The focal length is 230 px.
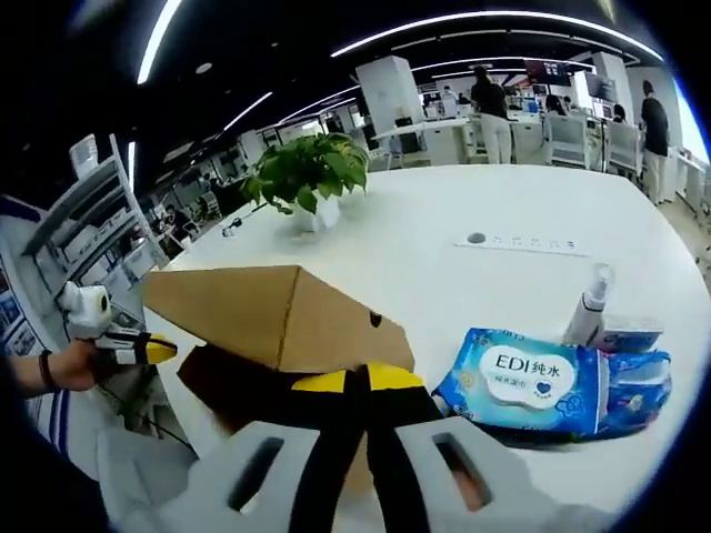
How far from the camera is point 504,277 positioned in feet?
1.07

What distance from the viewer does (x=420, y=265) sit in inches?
16.60

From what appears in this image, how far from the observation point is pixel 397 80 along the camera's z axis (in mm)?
3893

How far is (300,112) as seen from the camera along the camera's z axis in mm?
4990

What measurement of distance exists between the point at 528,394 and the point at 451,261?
0.944ft

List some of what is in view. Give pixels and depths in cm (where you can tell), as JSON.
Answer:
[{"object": "small spray bottle", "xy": [587, 308]}, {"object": "socket strip", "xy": [522, 241], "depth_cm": 37.4}, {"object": "blue soft wipes pack", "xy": [522, 379], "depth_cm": 16.0}]

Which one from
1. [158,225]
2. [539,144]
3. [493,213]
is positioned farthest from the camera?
[158,225]

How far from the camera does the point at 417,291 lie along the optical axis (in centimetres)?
37.2

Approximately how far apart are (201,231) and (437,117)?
576.1cm

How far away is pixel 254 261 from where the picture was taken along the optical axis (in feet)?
2.23

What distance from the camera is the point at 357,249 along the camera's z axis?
0.54 m

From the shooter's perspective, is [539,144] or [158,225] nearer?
[539,144]

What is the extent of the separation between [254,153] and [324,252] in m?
5.86

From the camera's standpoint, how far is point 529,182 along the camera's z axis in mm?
561

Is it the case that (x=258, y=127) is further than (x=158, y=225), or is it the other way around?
(x=258, y=127)

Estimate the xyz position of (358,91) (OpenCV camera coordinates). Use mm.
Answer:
(44, -4122, 4589)

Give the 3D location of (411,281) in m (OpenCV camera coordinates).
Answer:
(0.095, 0.034, 0.395)

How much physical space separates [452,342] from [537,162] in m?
2.76
